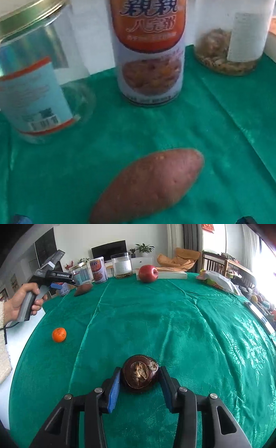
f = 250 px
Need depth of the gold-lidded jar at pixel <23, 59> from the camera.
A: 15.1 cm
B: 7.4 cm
A
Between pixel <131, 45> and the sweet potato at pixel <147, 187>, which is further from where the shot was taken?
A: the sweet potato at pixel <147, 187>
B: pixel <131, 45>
B
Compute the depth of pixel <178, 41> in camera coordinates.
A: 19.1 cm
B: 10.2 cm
A
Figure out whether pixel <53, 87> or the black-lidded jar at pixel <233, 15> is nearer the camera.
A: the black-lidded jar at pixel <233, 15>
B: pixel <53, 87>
B
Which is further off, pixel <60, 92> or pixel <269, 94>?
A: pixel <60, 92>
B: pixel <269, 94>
B
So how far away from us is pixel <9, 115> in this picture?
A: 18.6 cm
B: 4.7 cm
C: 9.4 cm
A
